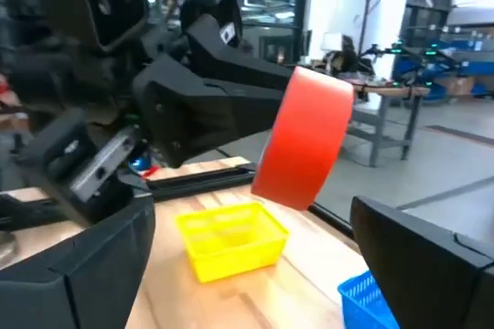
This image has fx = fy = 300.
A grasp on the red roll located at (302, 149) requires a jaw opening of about 2.6 centimeters.
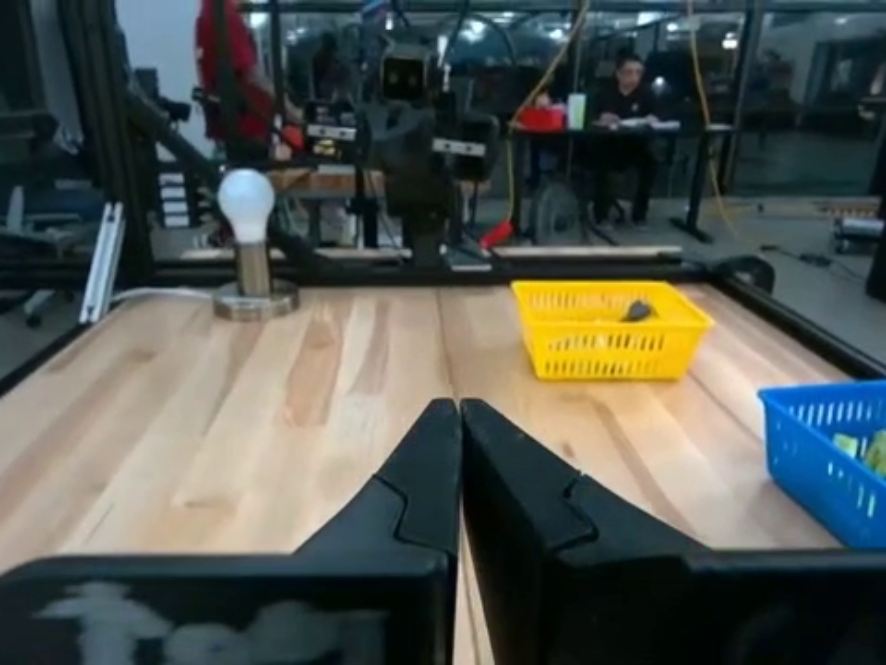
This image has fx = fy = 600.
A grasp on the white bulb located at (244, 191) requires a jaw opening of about 5.4 centimeters.
